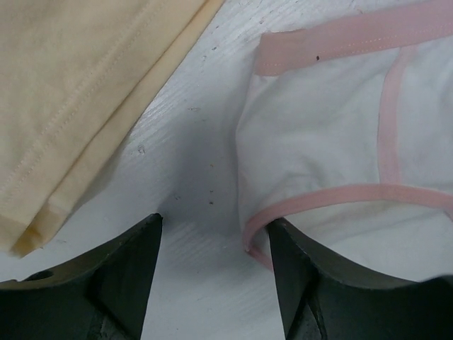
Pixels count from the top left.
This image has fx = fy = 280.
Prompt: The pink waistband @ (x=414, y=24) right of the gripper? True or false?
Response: true

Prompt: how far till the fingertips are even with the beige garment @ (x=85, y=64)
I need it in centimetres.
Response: about 3.1 cm

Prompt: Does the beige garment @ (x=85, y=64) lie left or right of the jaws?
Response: left

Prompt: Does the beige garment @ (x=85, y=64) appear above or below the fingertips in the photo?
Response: above

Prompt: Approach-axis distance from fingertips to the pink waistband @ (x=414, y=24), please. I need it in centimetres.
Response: about 4.8 cm

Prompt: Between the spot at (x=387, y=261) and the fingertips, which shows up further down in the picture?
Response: the spot at (x=387, y=261)

